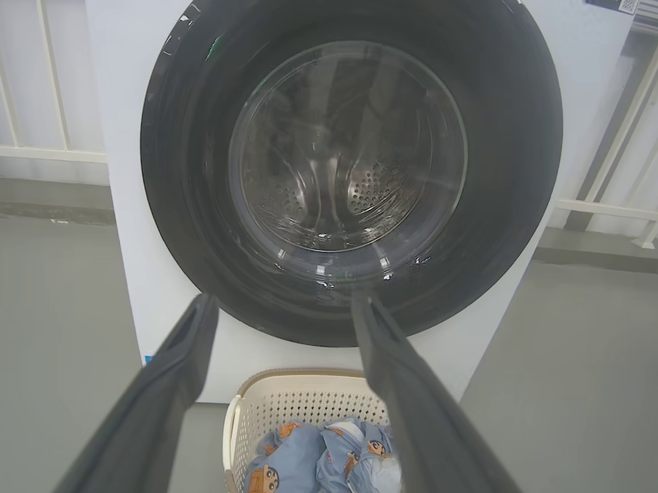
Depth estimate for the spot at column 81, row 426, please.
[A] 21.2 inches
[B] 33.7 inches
[A]
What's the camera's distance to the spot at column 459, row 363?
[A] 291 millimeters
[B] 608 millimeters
[B]
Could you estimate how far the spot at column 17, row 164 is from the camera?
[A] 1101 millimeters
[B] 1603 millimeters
[A]
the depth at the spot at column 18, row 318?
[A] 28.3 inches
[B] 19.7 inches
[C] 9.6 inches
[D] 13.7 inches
[A]
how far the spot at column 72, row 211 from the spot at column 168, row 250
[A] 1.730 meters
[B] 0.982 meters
[B]
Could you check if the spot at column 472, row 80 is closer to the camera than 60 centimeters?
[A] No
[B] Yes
[B]
